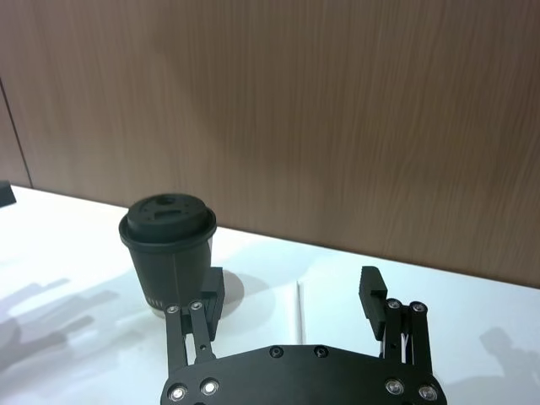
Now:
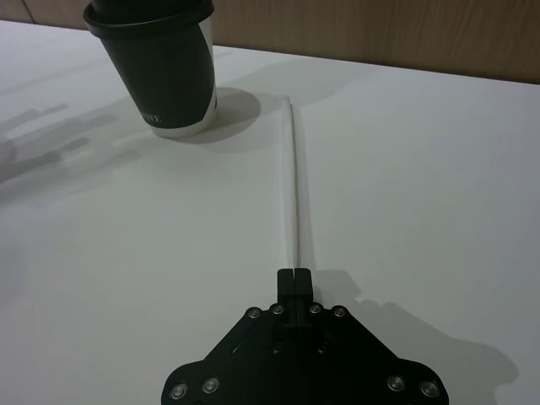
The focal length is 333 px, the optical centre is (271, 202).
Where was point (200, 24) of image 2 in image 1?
[208, 240]
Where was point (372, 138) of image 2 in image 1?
[335, 319]
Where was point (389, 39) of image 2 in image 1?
[339, 231]
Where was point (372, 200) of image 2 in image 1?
hidden
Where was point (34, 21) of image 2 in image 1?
[31, 186]
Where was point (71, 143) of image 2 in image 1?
[75, 322]
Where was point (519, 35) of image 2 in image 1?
[427, 238]
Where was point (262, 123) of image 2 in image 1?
[246, 304]
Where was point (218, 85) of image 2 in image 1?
hidden
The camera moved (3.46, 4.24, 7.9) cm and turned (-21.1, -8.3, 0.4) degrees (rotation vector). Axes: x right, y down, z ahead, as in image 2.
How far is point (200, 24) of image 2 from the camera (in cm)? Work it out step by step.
Match in image 1: (208, 240)
Lens distortion: small
Without the rotation = (208, 240) rotated by (21.1, 8.3, -0.4) degrees = (256, 116)
Disparity in y = 116 − 24 = 92 px
Pixels from centre = 116 − 202 = -86 px
Depth = (focal length × move down − pixels from centre × move ahead) / disparity = (333 × 4.24 − (-86) × 7.9) / 92 = (1411.92 − (-679.4)) / 92 = 2091.32 / 92 = 22.7 cm
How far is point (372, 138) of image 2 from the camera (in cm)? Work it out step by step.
Match in image 1: (335, 319)
Lens distortion: small
Without the rotation = (335, 319) rotated by (21.1, 8.3, -0.4) degrees = (382, 193)
Disparity in y = 193 − 138 = 55 px
Pixels from centre = 193 − 202 = -9 px
Depth = (focal length × move down − pixels from centre × move ahead) / disparity = (333 × 4.24 − (-9) × 7.9) / 55 = (1411.92 − (-71.1)) / 55 = 1483.02 / 55 = 27.0 cm
